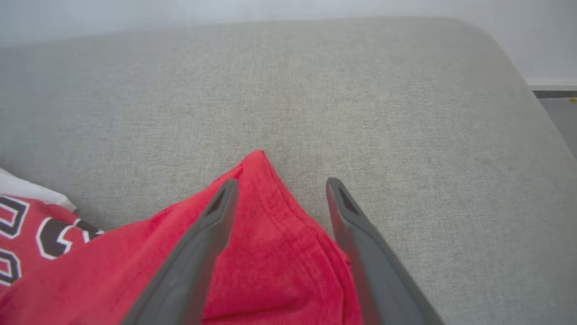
Taking 10 inches as the threshold, is the garment near x=270, y=234 beyond it from the camera?
[A] Yes
[B] No
[B]
How far would I have to move to get from the garment near x=270, y=234 to the spot at pixel x=362, y=69 in a straight line?
[A] 24 inches
[B] 12 inches
[C] 17 inches
[D] 8 inches
[D]
Assess if the spot at pixel x=180, y=265 is at a larger distance from the camera than the spot at pixel x=520, y=137.
[A] Yes
[B] No
[B]
Tell me the distance from the viewpoint to the spot at pixel x=304, y=178.
[A] 8 inches
[B] 4 inches
[A]
Distance from camera: which is greater, the spot at pixel x=328, y=144 or the spot at pixel x=362, y=69?
[A] the spot at pixel x=362, y=69
[B] the spot at pixel x=328, y=144
[A]
i need the depth for the spot at pixel x=448, y=211
[A] 15 inches
[B] 7 inches
[B]
i need the depth for the spot at pixel x=155, y=163
[A] 4 inches
[B] 8 inches
[C] 14 inches
[B]
